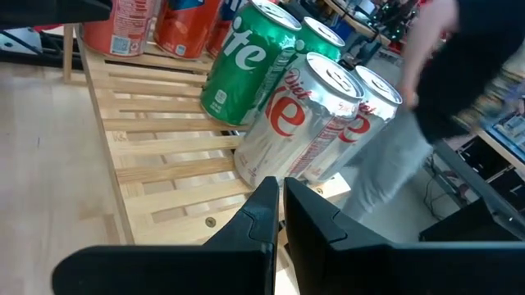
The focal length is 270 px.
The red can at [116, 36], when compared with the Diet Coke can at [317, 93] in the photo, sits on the left.
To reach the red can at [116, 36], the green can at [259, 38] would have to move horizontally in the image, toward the left.
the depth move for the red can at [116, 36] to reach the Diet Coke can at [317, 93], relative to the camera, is closer
